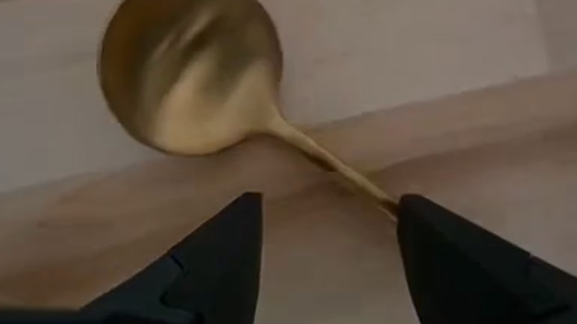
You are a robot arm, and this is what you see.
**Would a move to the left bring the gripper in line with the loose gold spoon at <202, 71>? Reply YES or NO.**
YES

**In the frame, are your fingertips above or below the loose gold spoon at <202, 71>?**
Below

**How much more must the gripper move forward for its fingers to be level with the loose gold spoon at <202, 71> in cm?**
0.7 cm

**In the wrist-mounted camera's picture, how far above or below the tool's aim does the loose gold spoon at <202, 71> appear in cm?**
Up: 3.2 cm

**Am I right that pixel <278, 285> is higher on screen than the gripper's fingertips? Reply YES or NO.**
NO

